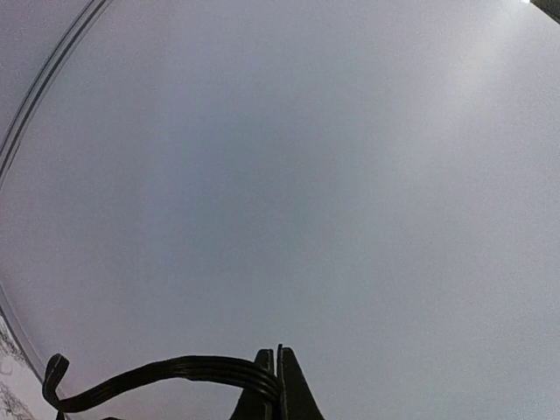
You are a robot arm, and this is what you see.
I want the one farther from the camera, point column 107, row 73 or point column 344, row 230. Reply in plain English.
point column 107, row 73
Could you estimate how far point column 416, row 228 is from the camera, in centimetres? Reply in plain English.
Its depth is about 27.7 centimeters.
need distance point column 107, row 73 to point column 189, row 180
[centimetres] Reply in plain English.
26.5 centimeters
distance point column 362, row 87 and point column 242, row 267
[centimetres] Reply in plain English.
I get 23.5 centimeters.
